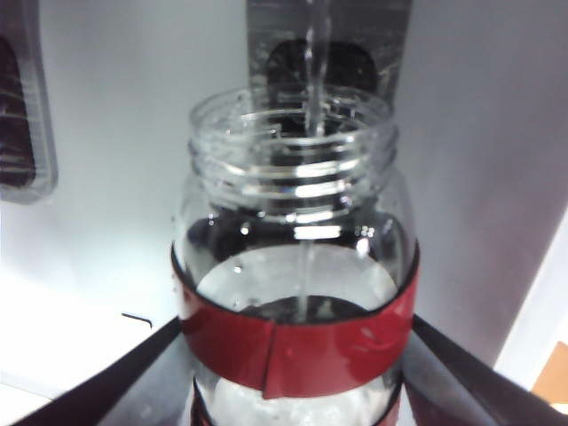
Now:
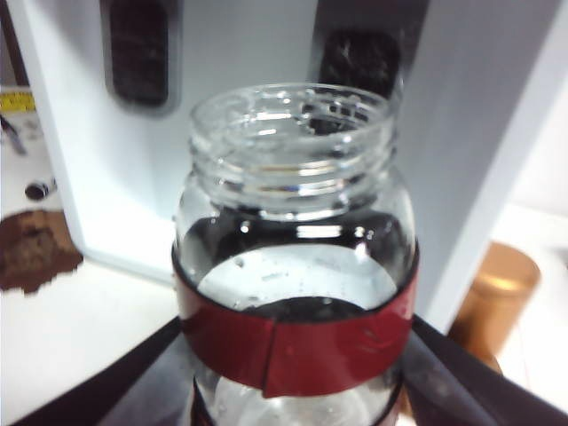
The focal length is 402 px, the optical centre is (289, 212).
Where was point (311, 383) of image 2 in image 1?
moved
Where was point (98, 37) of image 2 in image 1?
out of view
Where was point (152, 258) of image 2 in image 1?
[66, 376]
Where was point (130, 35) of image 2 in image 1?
out of view
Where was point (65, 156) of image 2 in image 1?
out of view
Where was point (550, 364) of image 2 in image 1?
out of view
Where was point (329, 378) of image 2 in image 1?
moved
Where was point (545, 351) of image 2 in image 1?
out of view
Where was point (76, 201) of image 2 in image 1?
out of view
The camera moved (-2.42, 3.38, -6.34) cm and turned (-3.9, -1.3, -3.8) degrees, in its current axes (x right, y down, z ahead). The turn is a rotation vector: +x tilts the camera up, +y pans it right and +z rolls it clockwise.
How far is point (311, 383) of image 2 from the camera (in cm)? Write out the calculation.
Match in image 1: it moved, so can't triangulate
Depth ≈ 7.3 cm
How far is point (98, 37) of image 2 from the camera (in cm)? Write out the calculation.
Match in image 1: out of view, so can't triangulate
Depth ≈ 23.7 cm
